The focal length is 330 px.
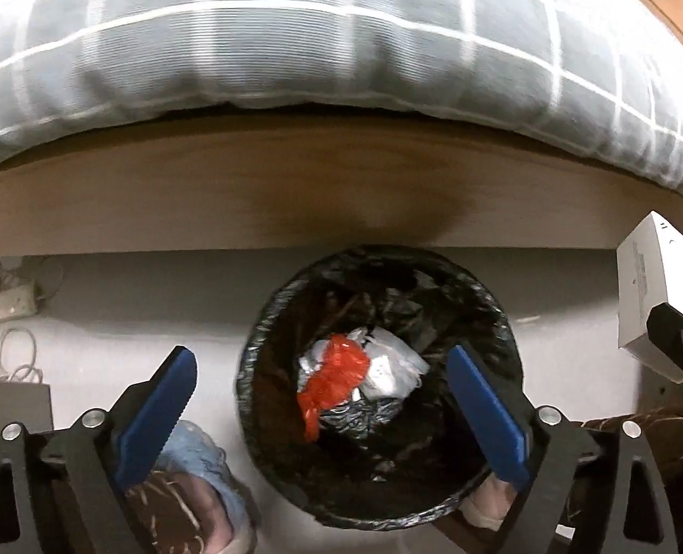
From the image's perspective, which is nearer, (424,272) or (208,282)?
(424,272)

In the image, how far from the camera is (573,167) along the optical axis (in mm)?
192

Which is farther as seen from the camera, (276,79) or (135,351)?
(135,351)

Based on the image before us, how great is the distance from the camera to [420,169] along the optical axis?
0.201m

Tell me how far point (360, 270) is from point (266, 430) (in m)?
0.178

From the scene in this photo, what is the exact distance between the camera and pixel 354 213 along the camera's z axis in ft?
0.838

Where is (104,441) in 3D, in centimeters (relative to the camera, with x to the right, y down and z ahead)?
(-5.8, 4.2, 6.0)

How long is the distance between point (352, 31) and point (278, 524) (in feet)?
2.024

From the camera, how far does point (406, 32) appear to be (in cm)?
9.4

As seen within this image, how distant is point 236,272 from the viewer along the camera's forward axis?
552 millimetres

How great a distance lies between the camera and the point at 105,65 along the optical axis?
8.2 cm

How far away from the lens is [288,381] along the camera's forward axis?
0.370 m

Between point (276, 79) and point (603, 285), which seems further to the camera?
point (603, 285)

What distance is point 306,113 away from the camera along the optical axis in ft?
0.508

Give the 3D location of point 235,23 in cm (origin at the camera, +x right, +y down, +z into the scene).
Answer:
(-3.4, -8.4, 8.3)

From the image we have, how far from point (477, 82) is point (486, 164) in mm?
96

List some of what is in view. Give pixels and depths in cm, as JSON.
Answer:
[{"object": "bin", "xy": [380, 384], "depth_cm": 49.9}]

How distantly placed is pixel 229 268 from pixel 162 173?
0.385 m
